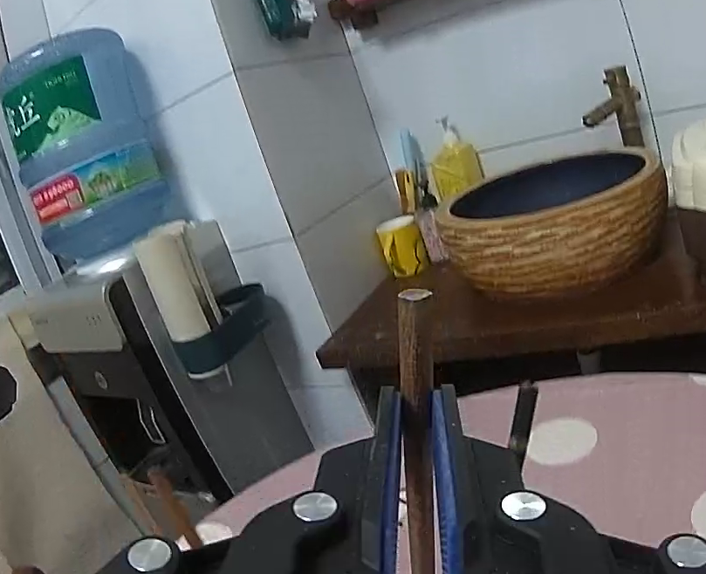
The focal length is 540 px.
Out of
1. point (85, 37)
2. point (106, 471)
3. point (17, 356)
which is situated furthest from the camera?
point (106, 471)

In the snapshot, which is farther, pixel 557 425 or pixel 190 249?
pixel 190 249

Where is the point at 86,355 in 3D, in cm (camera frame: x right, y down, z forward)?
(-47.3, 12.3, 86.1)

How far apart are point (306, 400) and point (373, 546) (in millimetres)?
1021

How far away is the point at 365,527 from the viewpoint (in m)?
0.08

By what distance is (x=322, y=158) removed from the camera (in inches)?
39.44

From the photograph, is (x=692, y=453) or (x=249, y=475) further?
(x=249, y=475)

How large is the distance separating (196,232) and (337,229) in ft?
0.87

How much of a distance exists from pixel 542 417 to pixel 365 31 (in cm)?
92.3

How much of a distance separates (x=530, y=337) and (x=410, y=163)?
22.36 inches

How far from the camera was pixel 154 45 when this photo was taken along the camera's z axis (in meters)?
0.87

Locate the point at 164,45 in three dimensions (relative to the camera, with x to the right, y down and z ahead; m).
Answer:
(-0.352, -0.429, 0.861)

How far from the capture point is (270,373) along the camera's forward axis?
105.2cm

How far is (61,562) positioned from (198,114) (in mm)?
926

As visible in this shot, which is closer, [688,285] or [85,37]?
[688,285]

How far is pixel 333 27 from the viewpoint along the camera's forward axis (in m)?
1.08

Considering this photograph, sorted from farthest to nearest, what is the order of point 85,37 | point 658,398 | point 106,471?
point 106,471 → point 85,37 → point 658,398

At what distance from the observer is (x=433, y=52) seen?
1048 mm

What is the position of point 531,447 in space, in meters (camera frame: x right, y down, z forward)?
(0.170, 0.158, 0.483)

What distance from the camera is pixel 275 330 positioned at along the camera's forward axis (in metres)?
1.02

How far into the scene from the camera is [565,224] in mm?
656

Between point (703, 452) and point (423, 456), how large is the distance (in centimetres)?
38.8

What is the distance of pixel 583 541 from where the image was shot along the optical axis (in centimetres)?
6.7
